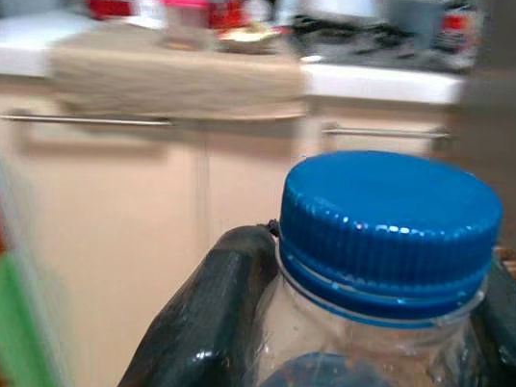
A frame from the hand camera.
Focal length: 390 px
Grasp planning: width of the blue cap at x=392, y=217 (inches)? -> 1.4 in
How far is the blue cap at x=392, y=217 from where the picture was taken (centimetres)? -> 5.7 cm
